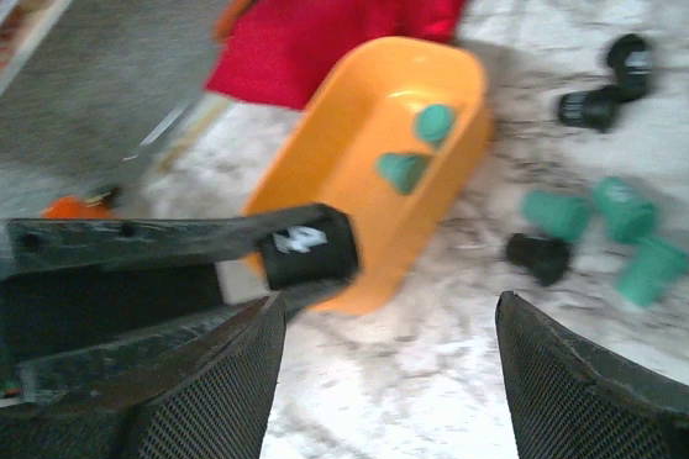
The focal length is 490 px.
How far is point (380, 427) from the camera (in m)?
0.374
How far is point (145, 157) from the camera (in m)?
0.681
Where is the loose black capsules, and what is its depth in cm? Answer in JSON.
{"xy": [593, 105], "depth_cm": 35.7}
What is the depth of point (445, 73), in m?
0.431
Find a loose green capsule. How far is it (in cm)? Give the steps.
Location: (625, 207)
Opposite edges: (605, 220), (641, 196)
Apparent size = √((641 - 605)² + (220 - 196)²) = 43 px
Actual size ≈ 2.7 cm
Depth = focal length × actual size / apparent size = 490 × 2.7 / 43 = 30.8 cm
